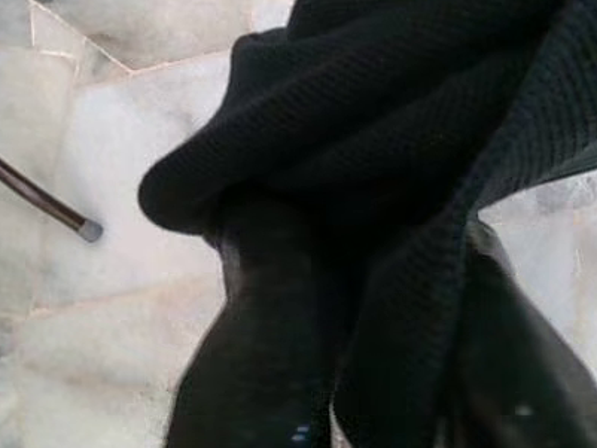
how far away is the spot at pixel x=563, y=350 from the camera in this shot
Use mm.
~62mm.

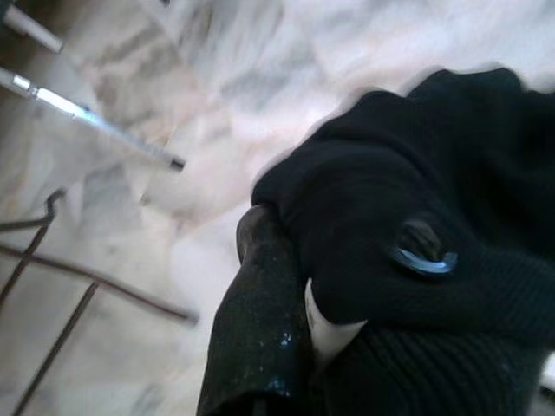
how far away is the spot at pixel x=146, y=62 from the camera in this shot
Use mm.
~1033mm.

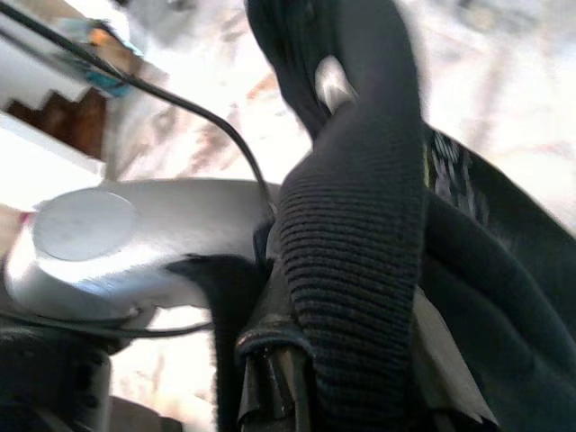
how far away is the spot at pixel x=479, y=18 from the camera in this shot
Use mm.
~914mm.

